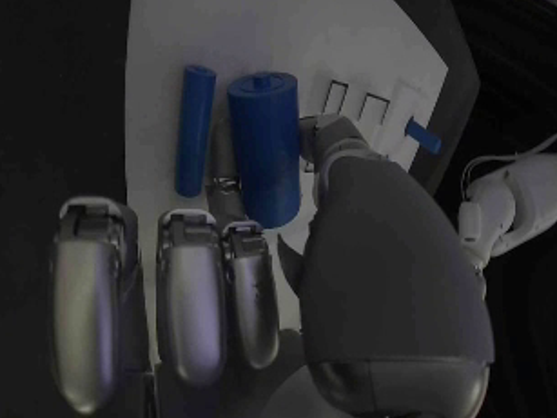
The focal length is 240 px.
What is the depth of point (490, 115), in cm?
94.9
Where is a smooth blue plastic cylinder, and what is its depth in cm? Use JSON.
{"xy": [262, 144], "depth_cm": 11.0}
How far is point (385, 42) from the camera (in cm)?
18.4
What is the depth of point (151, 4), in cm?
8.0
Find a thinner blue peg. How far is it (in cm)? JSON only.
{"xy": [196, 128], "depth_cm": 10.6}
